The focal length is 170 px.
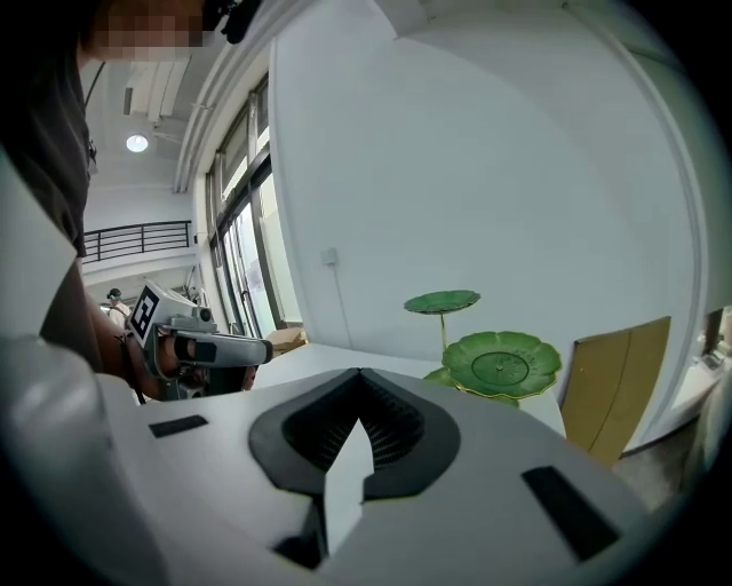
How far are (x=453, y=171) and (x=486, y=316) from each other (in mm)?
576

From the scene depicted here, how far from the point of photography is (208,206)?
3.170m

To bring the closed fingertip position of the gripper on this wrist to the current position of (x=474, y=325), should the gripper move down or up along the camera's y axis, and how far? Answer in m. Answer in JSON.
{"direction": "down", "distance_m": 0.102}

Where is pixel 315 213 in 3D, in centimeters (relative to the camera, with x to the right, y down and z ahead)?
(-27.1, -43.1, 94.8)

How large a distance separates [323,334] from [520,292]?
3.503 ft

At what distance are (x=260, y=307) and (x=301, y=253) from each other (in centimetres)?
169.5

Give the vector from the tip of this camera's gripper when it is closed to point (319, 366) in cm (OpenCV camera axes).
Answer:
(-18.6, 31.8, 64.0)

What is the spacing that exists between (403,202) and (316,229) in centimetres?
52.8

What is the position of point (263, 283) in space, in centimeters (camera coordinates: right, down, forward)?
(-118.8, -4.5, 193.8)

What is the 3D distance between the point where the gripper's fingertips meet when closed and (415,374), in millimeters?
529

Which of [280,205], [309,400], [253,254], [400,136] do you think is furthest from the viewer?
[253,254]

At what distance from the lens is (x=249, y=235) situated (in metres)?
2.093

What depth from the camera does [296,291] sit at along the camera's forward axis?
1139mm

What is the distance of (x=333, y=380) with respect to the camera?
91 mm

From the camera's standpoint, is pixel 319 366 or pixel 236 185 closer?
pixel 319 366

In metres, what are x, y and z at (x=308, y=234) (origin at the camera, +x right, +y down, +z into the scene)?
(-0.324, -0.324, 1.004)

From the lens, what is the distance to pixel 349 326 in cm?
96.7

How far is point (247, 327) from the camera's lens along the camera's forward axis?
2752 mm

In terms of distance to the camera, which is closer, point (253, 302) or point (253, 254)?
point (253, 254)

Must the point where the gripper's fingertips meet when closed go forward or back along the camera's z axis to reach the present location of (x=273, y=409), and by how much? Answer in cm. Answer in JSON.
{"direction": "back", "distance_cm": 5.2}

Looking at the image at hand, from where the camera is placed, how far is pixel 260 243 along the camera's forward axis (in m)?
1.895

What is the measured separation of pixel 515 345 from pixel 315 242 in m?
1.001

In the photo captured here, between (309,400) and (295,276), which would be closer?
(309,400)

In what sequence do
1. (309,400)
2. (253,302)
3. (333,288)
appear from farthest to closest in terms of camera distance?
(253,302), (333,288), (309,400)

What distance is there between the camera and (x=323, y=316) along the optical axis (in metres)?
1.066

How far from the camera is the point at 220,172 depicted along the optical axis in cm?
263.8

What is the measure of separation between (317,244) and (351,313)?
1.460ft
